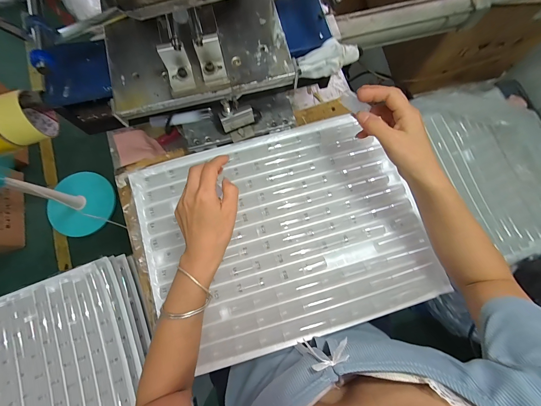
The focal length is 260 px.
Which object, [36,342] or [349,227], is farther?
[36,342]

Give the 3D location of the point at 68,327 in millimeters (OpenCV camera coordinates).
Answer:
(-403, 248, 510)

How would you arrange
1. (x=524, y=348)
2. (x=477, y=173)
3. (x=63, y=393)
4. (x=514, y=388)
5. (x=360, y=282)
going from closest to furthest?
(x=514, y=388) → (x=524, y=348) → (x=360, y=282) → (x=63, y=393) → (x=477, y=173)

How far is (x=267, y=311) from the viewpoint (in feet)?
1.30

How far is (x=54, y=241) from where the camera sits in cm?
106.2

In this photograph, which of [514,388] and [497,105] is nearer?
[514,388]

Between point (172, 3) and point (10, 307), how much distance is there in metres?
0.64

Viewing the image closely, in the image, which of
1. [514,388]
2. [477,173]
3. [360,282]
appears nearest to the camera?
[514,388]

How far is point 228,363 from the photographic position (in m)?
0.39

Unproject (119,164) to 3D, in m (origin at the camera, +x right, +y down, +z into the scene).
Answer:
(-0.323, -0.082, 0.547)

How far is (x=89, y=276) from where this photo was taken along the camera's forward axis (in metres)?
0.53

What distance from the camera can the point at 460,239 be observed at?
320mm

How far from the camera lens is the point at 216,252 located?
29.5 centimetres

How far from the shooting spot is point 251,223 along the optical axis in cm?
42.7

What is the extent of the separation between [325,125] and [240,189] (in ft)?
0.65

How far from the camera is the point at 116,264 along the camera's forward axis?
59.4 centimetres

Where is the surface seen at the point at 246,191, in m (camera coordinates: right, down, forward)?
(-0.041, -0.020, 0.441)

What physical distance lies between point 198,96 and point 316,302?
352 millimetres

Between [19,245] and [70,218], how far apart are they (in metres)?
0.22

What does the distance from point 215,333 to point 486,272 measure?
37.6 centimetres

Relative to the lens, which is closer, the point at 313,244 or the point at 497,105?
the point at 313,244

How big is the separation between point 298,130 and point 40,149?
4.296 ft

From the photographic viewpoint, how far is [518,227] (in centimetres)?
68.8
